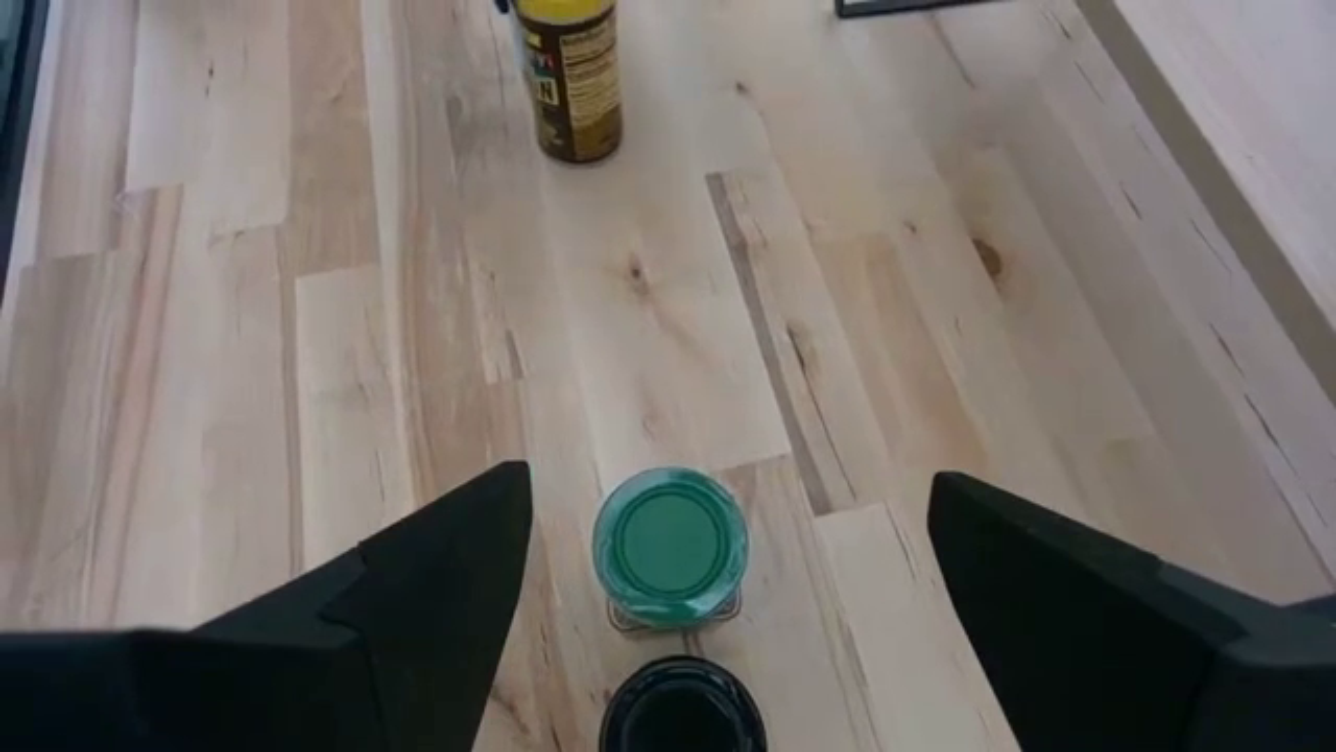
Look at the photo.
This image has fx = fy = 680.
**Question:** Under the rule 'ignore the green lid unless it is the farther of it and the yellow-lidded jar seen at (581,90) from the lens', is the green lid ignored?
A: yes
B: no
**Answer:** A

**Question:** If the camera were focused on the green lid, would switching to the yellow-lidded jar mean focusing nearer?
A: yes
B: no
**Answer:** B

